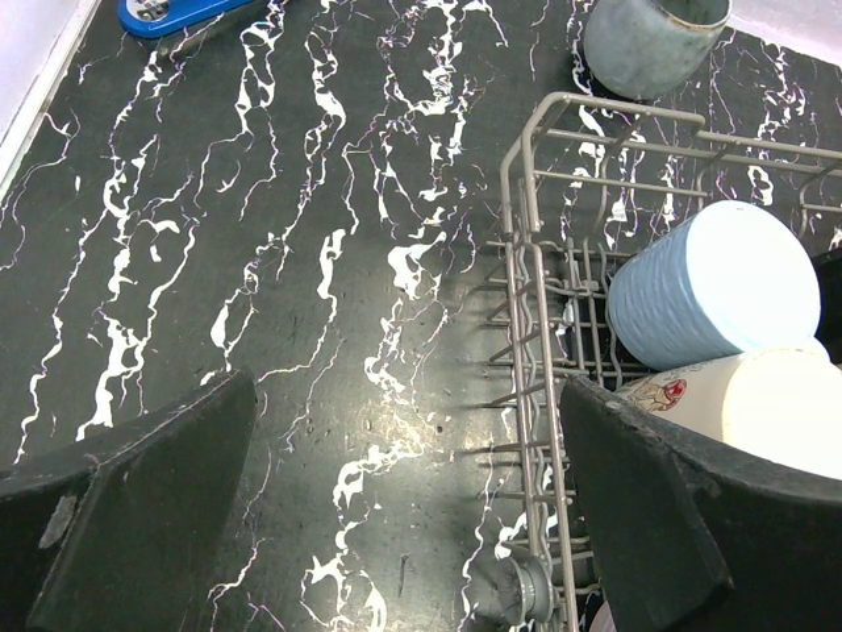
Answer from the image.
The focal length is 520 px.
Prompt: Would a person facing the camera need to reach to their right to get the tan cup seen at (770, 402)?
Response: no

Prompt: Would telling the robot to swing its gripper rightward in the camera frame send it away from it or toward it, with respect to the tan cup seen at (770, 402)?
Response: toward it

